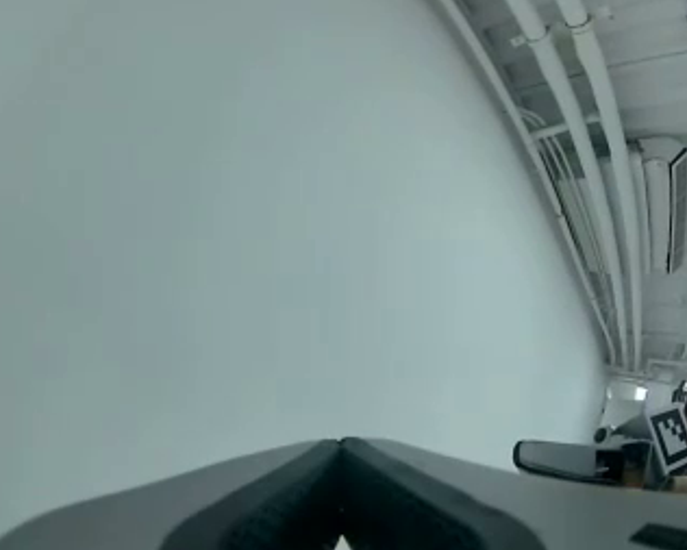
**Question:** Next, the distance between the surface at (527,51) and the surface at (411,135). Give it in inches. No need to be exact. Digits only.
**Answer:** 53

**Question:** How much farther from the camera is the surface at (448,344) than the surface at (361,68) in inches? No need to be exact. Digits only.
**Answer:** 13

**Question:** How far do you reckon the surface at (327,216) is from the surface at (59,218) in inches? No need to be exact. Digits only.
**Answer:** 26

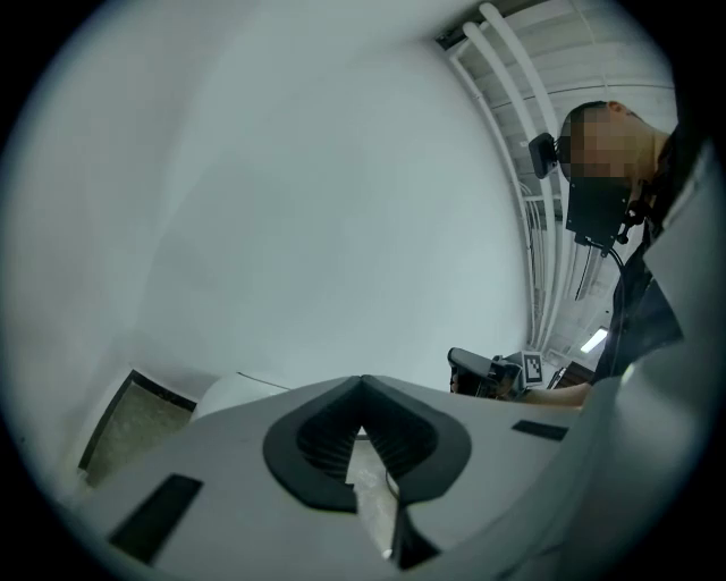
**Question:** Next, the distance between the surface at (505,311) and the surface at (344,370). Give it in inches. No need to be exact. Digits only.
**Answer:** 87

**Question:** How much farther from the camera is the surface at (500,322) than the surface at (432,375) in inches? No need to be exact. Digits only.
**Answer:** 20

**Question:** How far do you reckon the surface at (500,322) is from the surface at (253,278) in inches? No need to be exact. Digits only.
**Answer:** 102

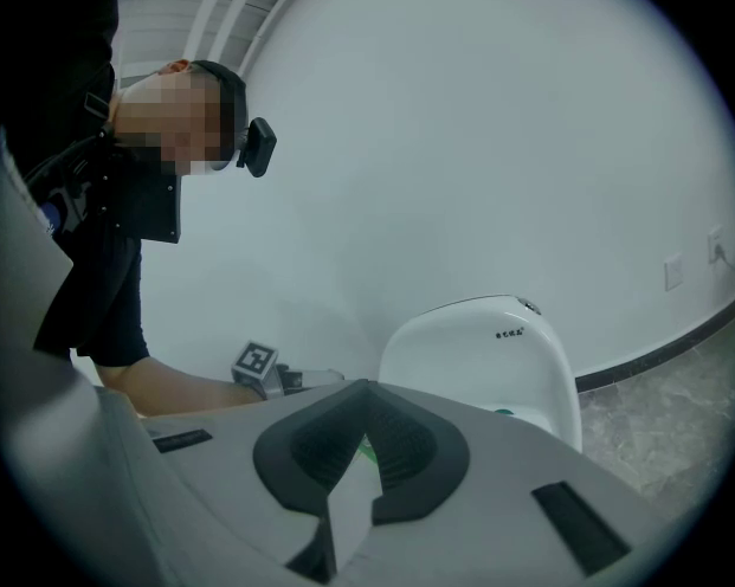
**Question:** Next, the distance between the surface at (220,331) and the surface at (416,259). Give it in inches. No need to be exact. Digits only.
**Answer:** 33

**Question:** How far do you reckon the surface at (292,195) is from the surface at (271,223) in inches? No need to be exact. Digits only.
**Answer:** 8

